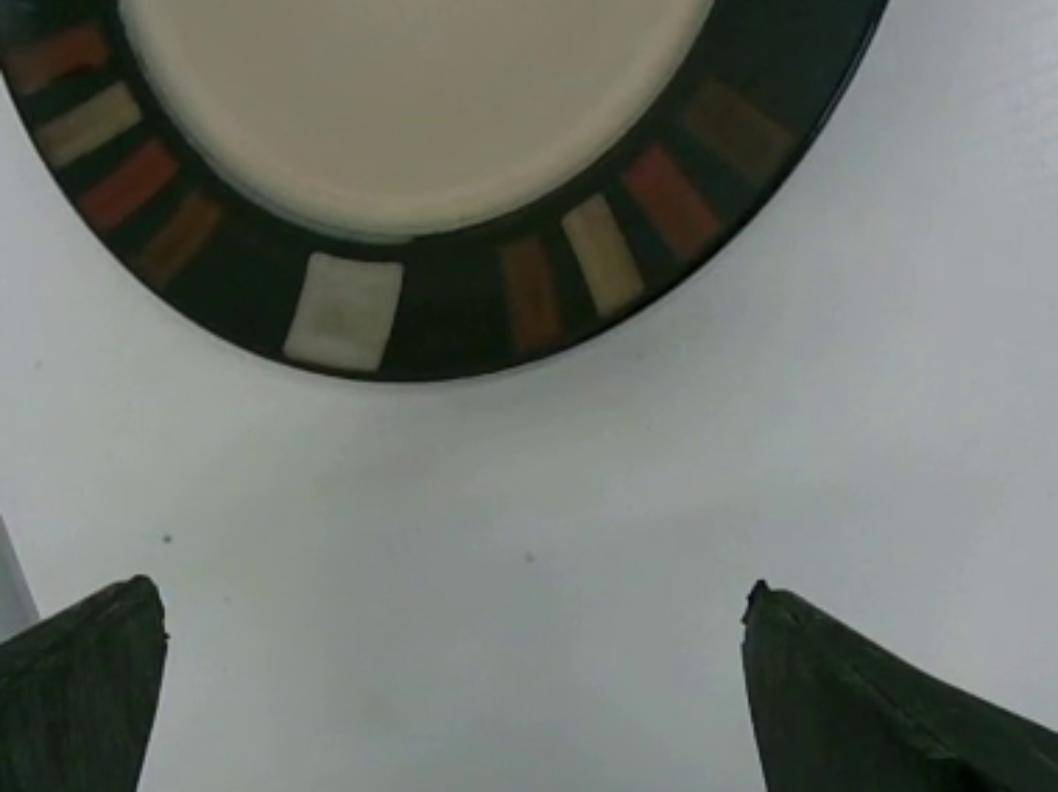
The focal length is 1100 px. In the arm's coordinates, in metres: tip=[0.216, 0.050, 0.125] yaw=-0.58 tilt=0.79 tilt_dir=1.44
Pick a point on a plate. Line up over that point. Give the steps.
Plate: pixel (408, 90)
Going straight down, the gripper lands at: (672, 470)
Error right in the picture ≈ -0.064 m
Error up in the picture ≈ 0.088 m
Picture right, in the arm's axes = (cos(yaw), sin(yaw)) = (cos(-0.58), sin(-0.58)) = (0.836, -0.548)
Picture up, in the arm's axes = (-sin(yaw), cos(yaw)) = (0.548, 0.836)
Move = error right × picture right + error up × picture up = -0.064 × (0.836, -0.548) + 0.088 × (0.548, 0.836) = (-0.005, 0.109) m
Target = tip + move = (0.216, 0.050) + (-0.005, 0.109) = (0.211, 0.159) m
Distance to move = √((-0.005)² + 0.109²) = 0.109 m
Lined up before the move (within 0.02 m)? 0.109 ≥ 0.02, so no
